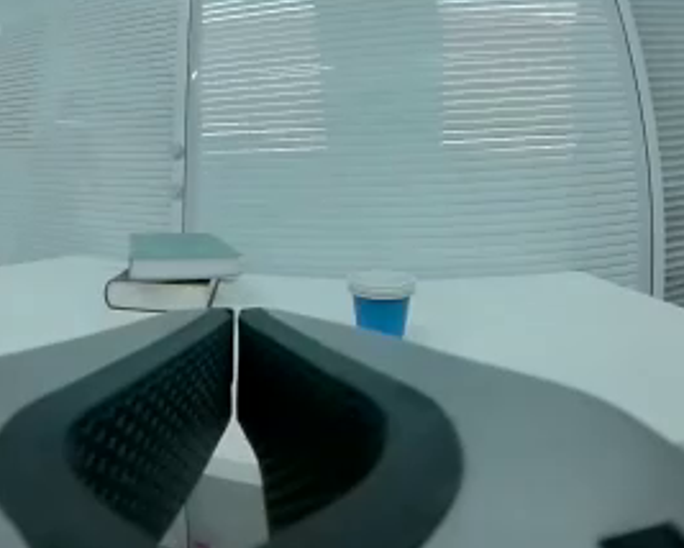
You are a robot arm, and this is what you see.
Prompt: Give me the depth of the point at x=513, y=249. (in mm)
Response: about 870 millimetres

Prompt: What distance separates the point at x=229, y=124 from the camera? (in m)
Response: about 0.840 metres

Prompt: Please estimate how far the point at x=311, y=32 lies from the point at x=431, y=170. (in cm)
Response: about 42.4 centimetres

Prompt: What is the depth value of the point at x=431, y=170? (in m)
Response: about 0.844 metres

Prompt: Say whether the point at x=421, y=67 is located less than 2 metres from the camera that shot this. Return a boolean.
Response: true

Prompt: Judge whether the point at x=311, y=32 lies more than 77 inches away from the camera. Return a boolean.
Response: false

